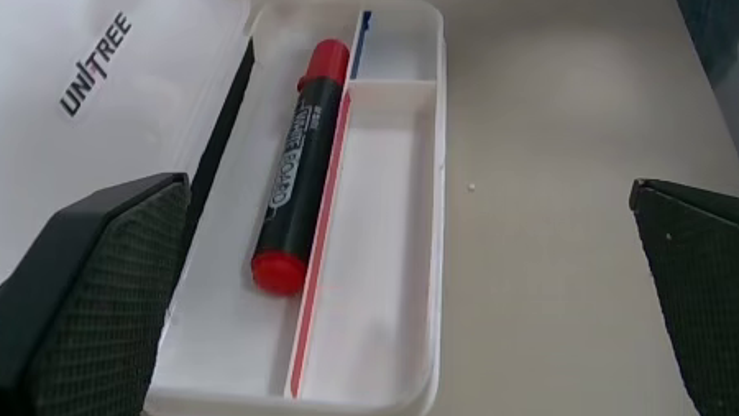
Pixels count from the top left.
What's the grasp width for the red marker?
=> 0.6 inches
Find the distance between the red marker and the camera.
=> 8.2 inches
